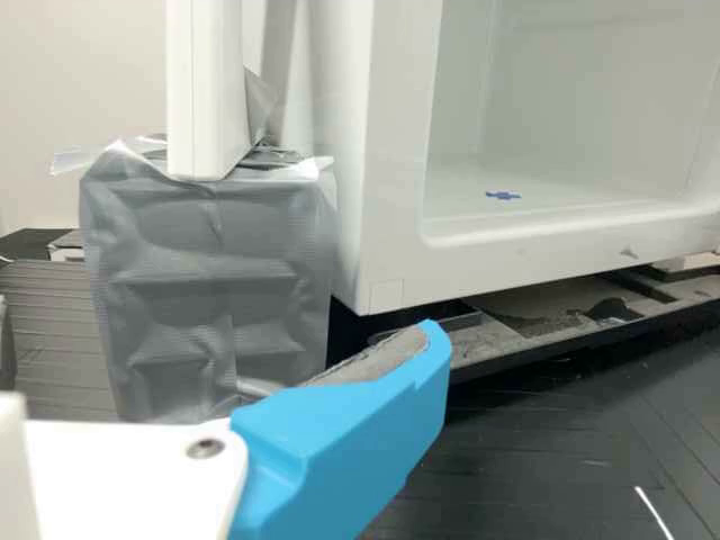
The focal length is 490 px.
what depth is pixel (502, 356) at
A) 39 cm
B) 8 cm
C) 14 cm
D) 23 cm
D

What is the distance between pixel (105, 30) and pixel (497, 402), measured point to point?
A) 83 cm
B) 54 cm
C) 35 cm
A

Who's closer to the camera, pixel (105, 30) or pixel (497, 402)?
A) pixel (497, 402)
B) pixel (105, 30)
A

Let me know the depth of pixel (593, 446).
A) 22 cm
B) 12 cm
A

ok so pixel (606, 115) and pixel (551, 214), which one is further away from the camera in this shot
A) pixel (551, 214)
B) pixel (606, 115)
B

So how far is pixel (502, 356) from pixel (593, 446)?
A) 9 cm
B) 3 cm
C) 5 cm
C

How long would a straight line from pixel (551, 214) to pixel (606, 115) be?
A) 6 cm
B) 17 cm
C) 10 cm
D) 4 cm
B

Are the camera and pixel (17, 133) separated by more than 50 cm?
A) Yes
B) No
A

